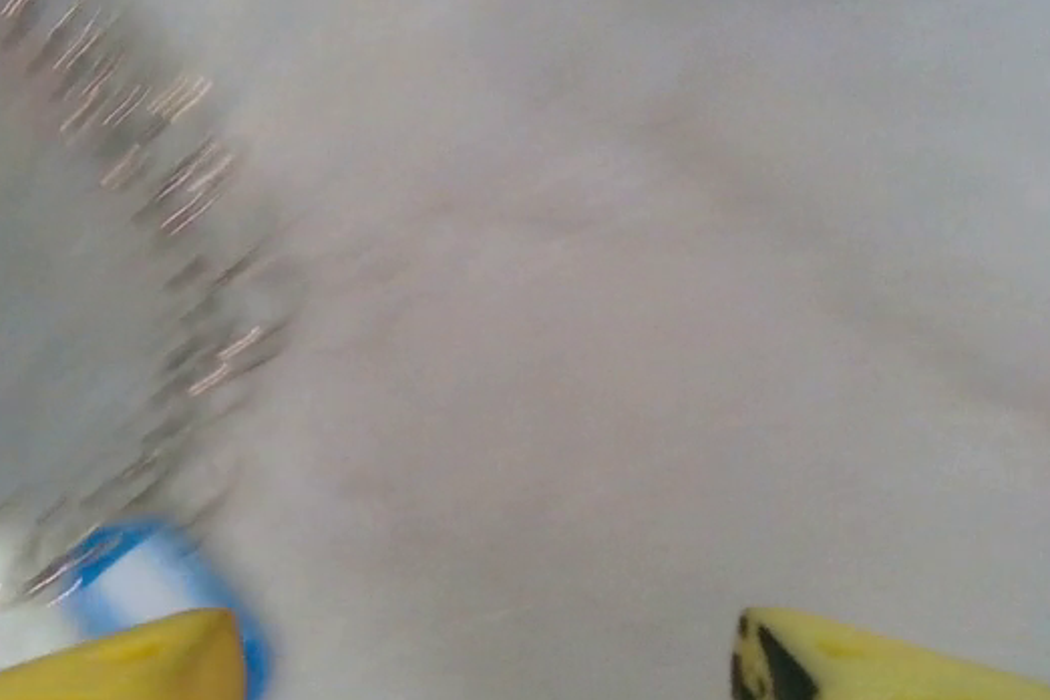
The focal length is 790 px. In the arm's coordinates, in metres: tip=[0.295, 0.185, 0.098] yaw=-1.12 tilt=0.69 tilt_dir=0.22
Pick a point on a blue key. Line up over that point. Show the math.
Blue key: at (163, 574)
Where the gripper would land: (415, 591)
Offset right in the image ≈ -0.056 m
Offset up in the image ≈ 0.005 m
Image right, in the arm's axes = (cos(yaw), sin(yaw)) = (cos(-1.12), sin(-1.12)) = (0.436, -0.900)
Image up, in the arm's axes = (-sin(yaw), cos(yaw)) = (0.900, 0.436)
Move = offset right * image right + offset up * image up = -0.056 * (0.436, -0.900) + 0.005 * (0.900, 0.436) = (-0.020, 0.053) m
Goal = tip + move = (0.295, 0.185) + (-0.020, 0.053) = (0.275, 0.238) m
Length of the move = sqrt((-0.020)^2 + 0.053^2) = 0.057 m
Lined up already (within 0.02 m)? 0.057 >= 0.02, so no
